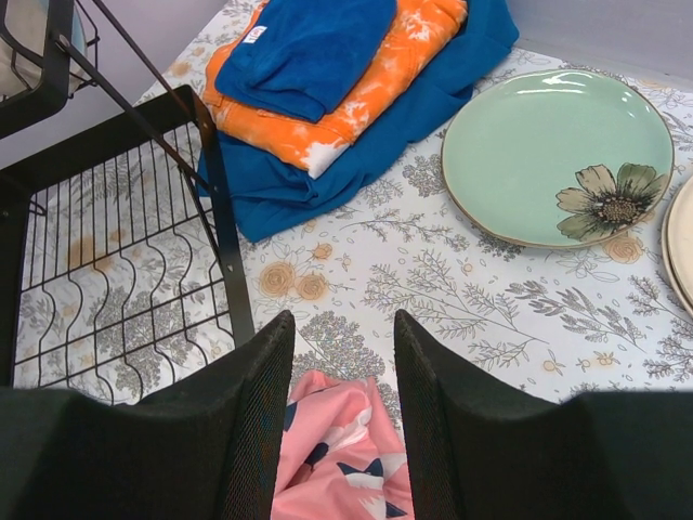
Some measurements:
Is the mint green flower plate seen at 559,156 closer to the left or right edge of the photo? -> Right.
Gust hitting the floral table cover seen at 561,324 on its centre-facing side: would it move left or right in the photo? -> Right.
